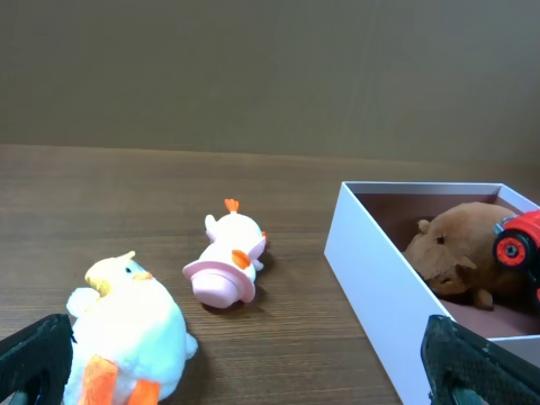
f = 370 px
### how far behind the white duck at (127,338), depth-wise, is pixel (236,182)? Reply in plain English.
Depth difference is 329 mm.

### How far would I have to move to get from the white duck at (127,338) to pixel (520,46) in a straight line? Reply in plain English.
Around 717 mm.

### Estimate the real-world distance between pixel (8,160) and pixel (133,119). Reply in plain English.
About 188 mm, straight-line.

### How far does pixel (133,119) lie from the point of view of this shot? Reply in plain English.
It's roughly 573 mm from the lens.

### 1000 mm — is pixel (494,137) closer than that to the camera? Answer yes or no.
Yes

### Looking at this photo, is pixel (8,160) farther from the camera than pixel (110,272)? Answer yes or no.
Yes

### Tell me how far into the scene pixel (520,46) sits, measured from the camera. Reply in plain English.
It's roughly 612 mm from the lens.

